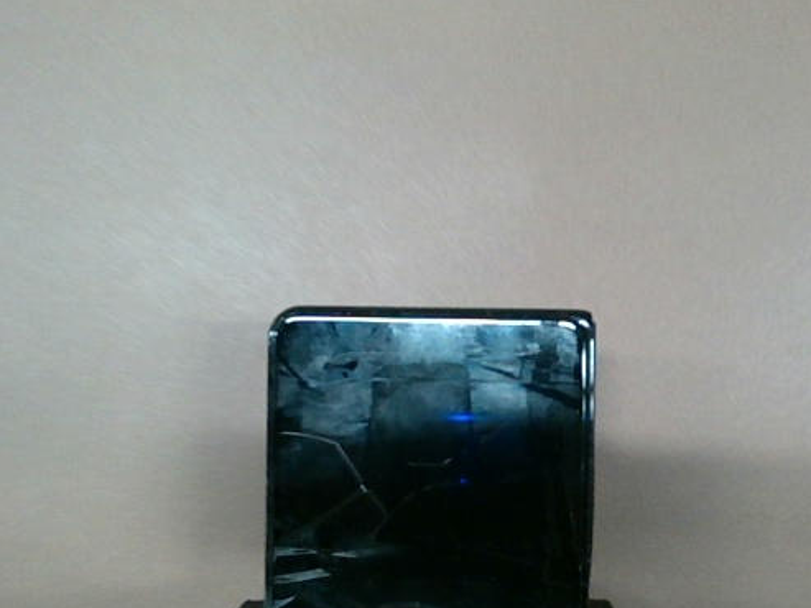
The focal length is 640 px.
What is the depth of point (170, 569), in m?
0.168
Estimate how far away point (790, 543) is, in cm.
18.0
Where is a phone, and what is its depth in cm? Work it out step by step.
Pixel: (430, 431)
Endpoints: (266, 538), (588, 543)
Apparent size = √((588 − 266)² + (543 − 538)²) = 322 px
Real size ≈ 6.8 cm
Distance from the camera = focal length × real size ÷ apparent size = 640 × 6.8 ÷ 322 = 13.5 cm
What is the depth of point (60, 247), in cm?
16.3
